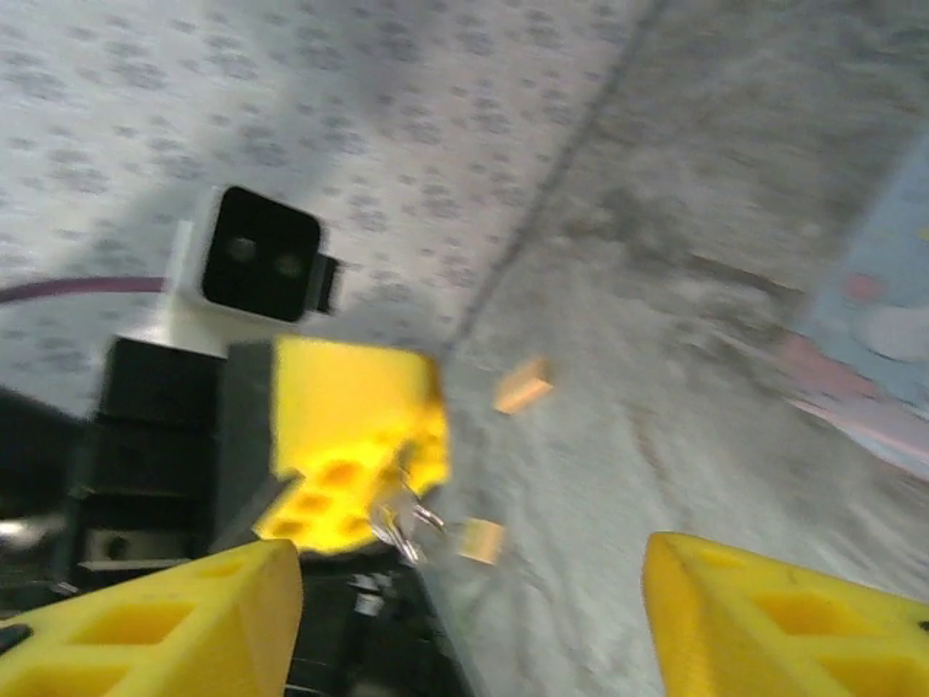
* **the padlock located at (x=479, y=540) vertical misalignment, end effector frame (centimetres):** down by 25.7
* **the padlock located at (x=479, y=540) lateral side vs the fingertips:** right
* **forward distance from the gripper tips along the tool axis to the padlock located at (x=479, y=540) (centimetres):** 27.2
